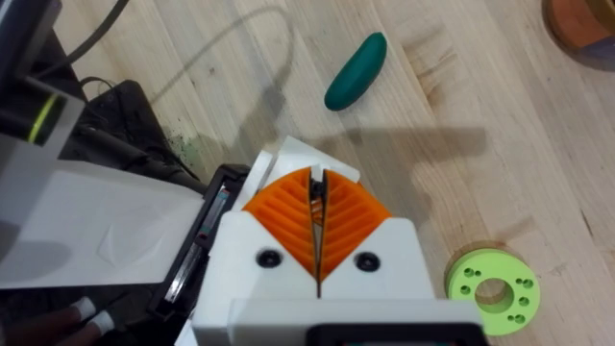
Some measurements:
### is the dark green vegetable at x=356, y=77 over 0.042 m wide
no

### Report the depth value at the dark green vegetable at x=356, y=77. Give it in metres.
0.35

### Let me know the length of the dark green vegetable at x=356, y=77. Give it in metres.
0.09

